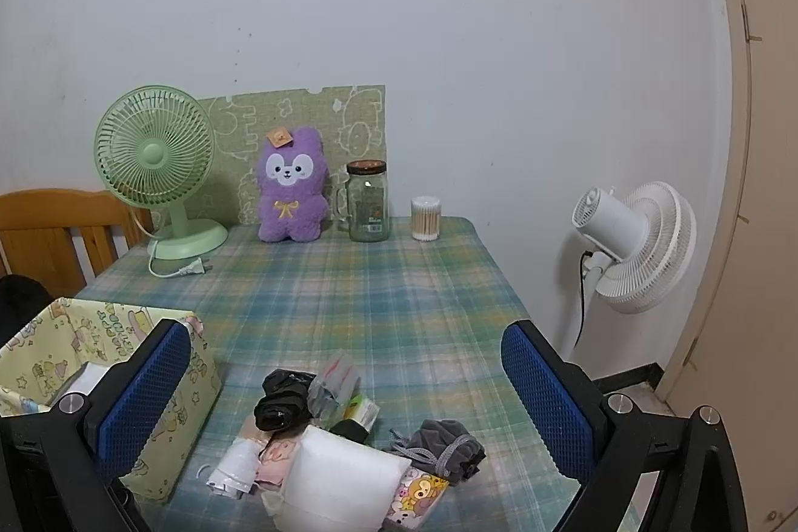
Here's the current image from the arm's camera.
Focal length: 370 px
Q1. Is the purple plush bunny's width under 0.21 m? Yes or no?
A1. Yes

Q2. what is distance of the purple plush bunny to the camera
A2. Estimated at 0.685 m.

Q3. Which of the yellow cartoon-print box or the grey bundled garment at (441, 449) is the shorter distance from the camera?
A3. The grey bundled garment is closer.

